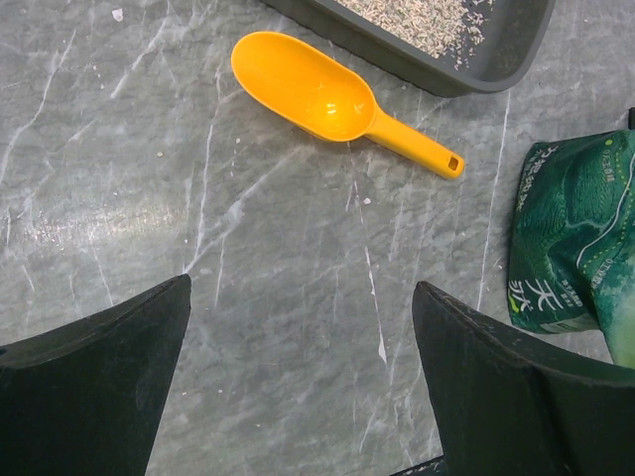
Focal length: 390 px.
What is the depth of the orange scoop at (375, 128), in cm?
34.6
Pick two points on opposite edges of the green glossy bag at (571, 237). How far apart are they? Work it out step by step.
Physical size ≈ 17.7 cm
Opposite edges: (571, 140), (571, 331)
Size in the image = 331 − 140 = 191 px
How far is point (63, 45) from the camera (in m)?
0.296
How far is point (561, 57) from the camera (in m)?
0.446
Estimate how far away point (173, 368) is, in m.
0.133
